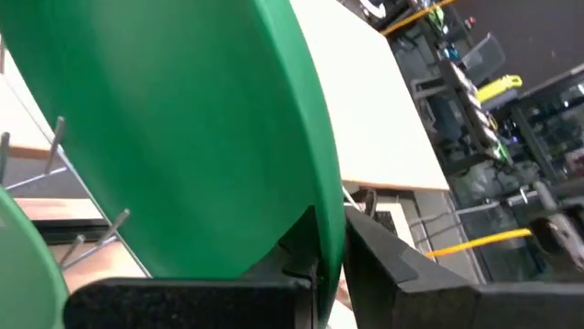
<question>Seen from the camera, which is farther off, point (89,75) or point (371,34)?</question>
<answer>Point (371,34)</answer>
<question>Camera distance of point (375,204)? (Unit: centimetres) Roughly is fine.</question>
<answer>63 centimetres</answer>
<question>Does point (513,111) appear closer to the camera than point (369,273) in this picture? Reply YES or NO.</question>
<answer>NO</answer>
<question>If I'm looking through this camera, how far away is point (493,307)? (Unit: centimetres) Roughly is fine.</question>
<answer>3 centimetres</answer>
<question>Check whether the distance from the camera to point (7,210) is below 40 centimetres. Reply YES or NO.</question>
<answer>YES</answer>
